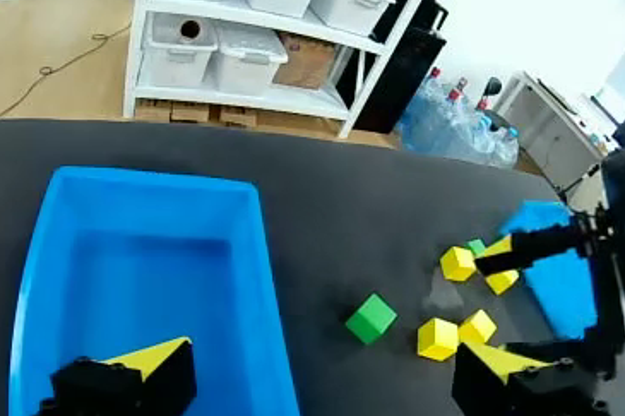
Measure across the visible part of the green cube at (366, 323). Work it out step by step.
Real span ≈ 3.9 cm
Edges: (355, 335), (386, 304)
Span in pixels = √((386 - 355)² + (335 - 304)²) = 44 px
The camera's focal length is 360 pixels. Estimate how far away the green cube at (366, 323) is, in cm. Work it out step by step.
Distance = focal length · real span / span in pixels = 360 · 3.9 / 44 = 31.9 cm
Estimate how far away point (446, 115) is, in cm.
176.0
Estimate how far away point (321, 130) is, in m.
1.839
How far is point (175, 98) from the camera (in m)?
1.388
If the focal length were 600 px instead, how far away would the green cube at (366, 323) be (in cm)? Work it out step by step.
Distance = focal length · real span / span in pixels = 600 · 3.9 / 44 = 53.2 cm
